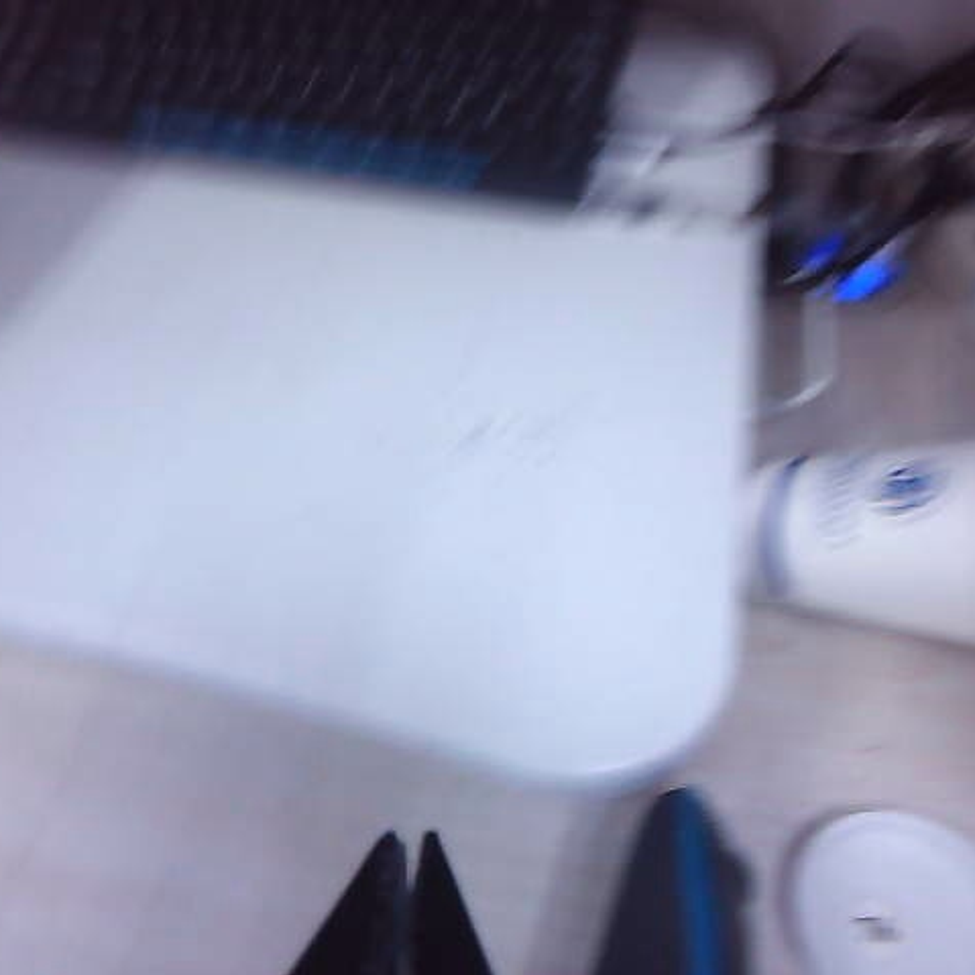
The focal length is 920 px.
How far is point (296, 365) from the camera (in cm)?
38.2
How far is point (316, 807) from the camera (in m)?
0.32
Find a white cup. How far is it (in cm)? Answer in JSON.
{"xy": [908, 538], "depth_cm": 30.4}
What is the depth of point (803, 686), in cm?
34.5
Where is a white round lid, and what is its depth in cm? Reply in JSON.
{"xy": [886, 896], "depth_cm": 29.6}
